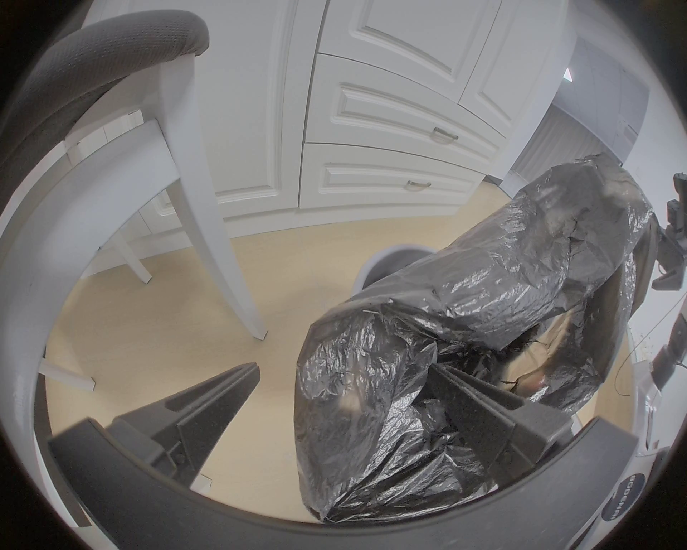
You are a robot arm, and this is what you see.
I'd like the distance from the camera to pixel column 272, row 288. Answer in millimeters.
About 434 millimeters.
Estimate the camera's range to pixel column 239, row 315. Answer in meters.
Pixel column 239, row 315 sits about 0.260 meters away.
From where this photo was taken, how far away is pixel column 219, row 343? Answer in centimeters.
The camera is 33.2 centimeters from pixel column 219, row 343.
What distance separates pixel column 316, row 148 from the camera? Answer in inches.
That's 14.3 inches.
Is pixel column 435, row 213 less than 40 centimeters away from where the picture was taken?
no
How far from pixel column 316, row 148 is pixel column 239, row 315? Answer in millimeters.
About 376 millimeters, straight-line.
